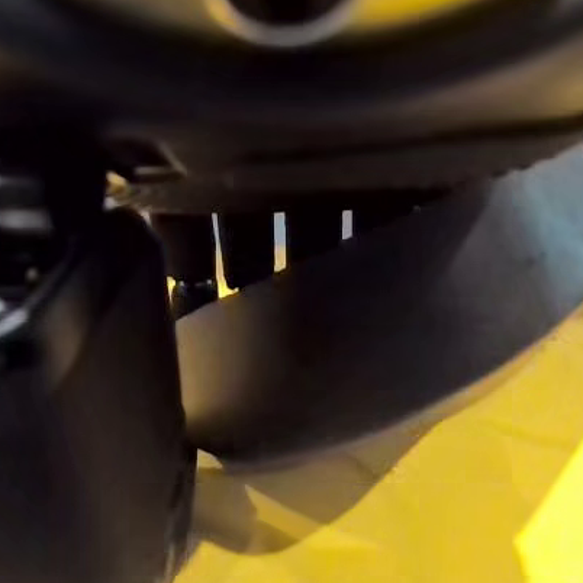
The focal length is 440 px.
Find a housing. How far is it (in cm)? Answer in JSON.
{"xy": [408, 319], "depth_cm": 7.4}
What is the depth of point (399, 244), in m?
0.073
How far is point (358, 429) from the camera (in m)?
0.076
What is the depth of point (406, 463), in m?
0.132
